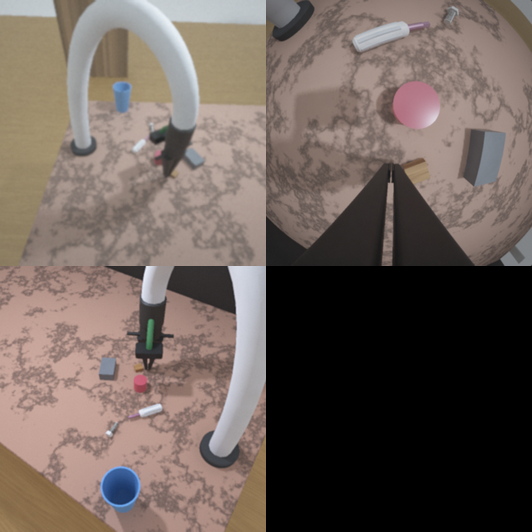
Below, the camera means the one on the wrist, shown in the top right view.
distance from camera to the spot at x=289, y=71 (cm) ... 10
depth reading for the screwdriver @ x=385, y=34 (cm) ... 9
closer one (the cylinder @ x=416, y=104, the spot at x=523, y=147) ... cylinder @ x=416, y=104
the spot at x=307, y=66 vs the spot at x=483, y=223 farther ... spot at x=483, y=223
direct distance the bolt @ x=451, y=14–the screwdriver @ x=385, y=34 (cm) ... 11
